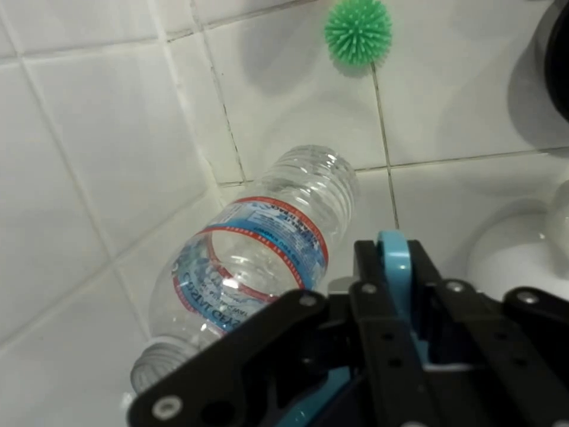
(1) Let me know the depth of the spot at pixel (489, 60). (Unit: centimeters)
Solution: Approximately 24.5 cm
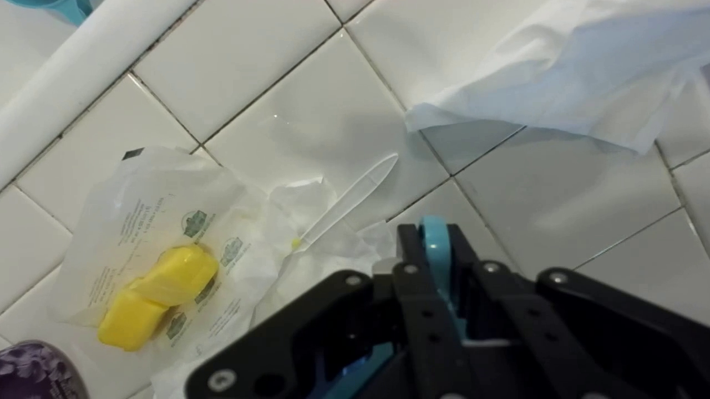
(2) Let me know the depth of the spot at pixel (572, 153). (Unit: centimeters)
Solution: Approximately 25.2 cm
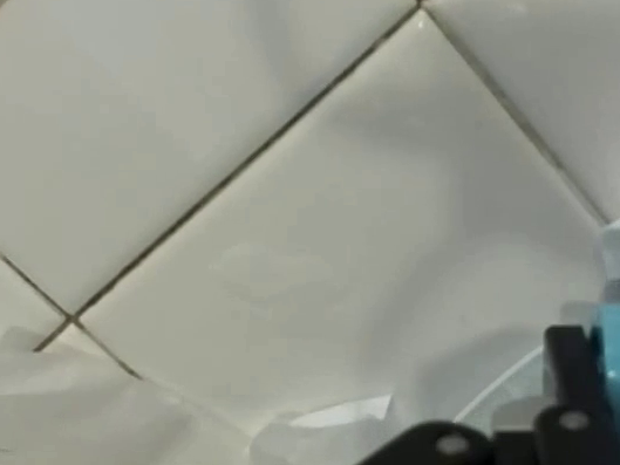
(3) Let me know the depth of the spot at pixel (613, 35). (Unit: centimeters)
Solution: Approximately 16.5 cm
